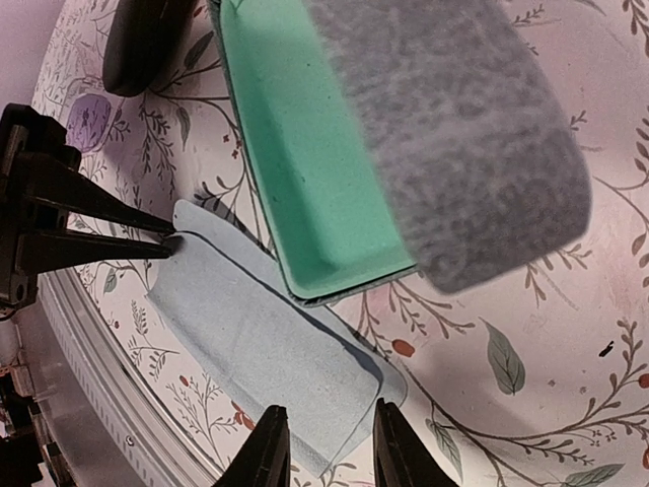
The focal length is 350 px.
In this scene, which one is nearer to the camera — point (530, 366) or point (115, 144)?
point (530, 366)

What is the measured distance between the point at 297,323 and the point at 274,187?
0.054 meters

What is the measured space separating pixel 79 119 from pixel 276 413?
33.0 cm

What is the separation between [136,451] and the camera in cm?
22.8

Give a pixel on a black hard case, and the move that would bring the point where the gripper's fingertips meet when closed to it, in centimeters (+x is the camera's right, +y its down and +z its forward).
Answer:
(142, 42), offset (-10.2, -16.2, 5.7)

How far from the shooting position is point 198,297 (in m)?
0.165

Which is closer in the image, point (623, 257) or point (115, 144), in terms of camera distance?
point (623, 257)

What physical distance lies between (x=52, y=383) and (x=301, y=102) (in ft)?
1.797

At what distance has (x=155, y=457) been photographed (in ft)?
0.691

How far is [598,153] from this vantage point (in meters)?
0.078

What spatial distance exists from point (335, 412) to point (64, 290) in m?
0.328

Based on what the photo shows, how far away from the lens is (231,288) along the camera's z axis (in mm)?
153

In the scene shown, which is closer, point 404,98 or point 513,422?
point 404,98

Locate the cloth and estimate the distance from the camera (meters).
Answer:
(264, 335), 0.144 meters

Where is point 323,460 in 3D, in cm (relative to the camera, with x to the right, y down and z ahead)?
(-0.1, 9.6, 13.2)

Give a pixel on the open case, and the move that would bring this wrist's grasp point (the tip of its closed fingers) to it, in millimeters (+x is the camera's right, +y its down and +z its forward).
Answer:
(304, 163), offset (-9, -81, 34)

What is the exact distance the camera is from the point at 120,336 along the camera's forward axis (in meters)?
0.221

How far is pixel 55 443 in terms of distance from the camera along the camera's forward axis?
0.463 meters

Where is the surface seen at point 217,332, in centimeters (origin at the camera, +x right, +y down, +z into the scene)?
(-5.3, 4.4, 15.9)

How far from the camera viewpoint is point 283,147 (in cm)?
13.0
